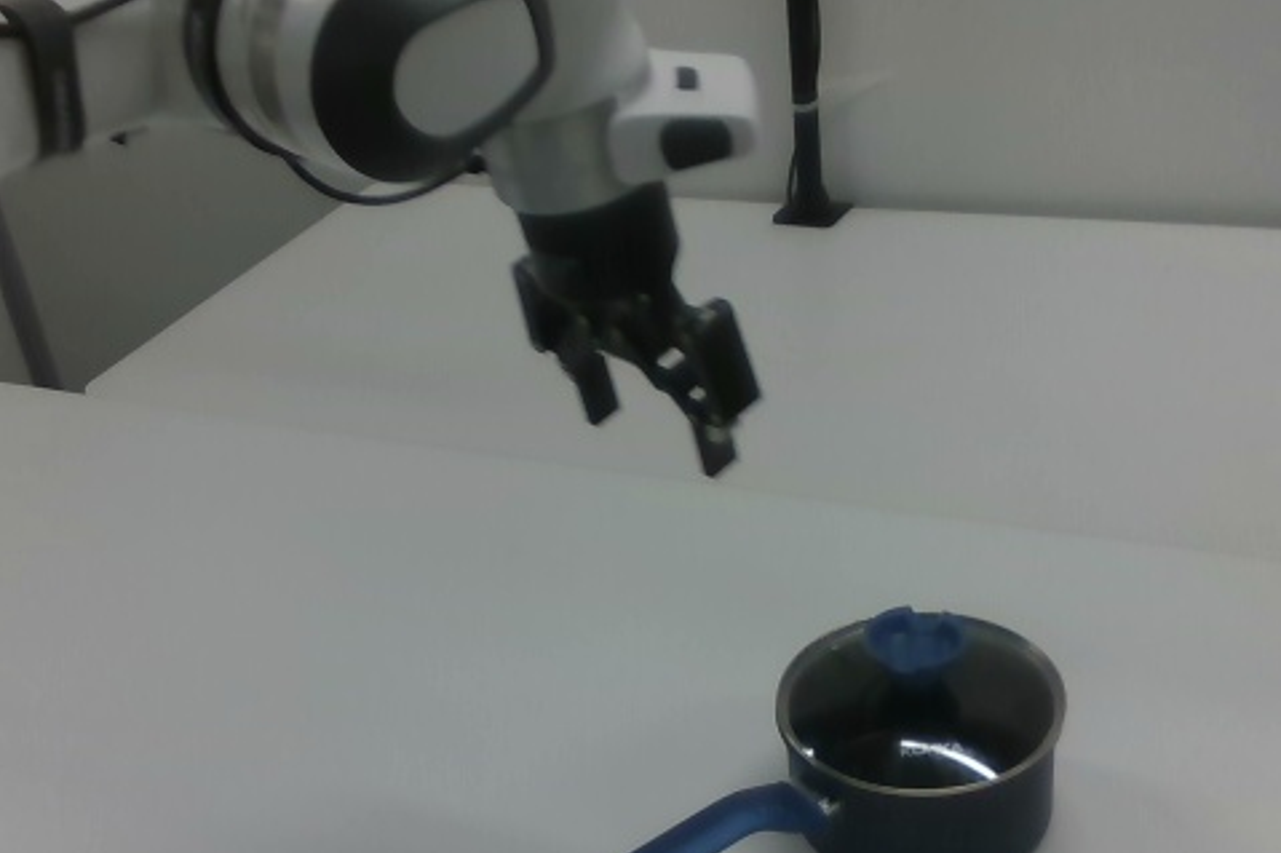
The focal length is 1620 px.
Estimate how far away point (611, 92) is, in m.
0.715
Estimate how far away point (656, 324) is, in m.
0.794
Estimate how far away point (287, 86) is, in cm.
64.6
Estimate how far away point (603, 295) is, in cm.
78.0
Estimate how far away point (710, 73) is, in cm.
74.7
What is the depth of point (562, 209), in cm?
76.1
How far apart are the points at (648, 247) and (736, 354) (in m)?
0.068
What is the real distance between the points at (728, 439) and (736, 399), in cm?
3.5
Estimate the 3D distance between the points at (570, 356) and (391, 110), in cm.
25.5
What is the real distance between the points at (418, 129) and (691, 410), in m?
0.228
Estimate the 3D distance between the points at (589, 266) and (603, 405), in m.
0.147
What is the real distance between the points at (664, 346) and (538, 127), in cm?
14.0
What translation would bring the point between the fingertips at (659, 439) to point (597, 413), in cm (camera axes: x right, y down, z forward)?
-3.3, -1.7, 2.4
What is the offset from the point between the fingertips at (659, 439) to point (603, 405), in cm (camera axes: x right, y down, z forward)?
-3.0, -2.1, 2.4
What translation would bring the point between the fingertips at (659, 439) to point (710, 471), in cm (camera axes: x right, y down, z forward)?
2.4, 1.9, -4.0
